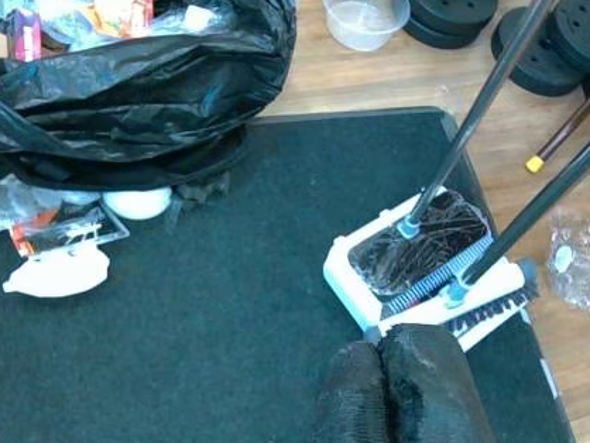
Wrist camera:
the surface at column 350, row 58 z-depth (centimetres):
102.6
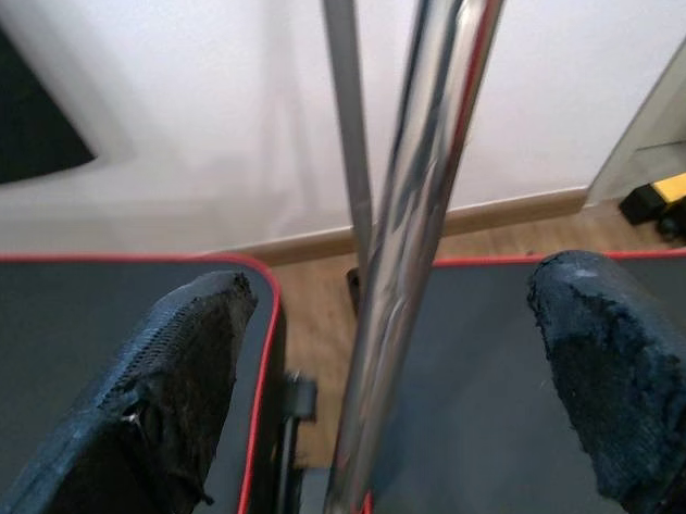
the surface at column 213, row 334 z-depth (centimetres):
8.1
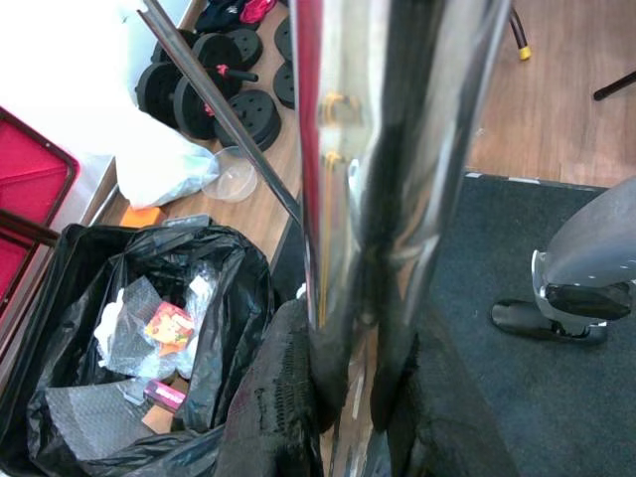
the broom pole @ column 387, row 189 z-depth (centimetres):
5.5
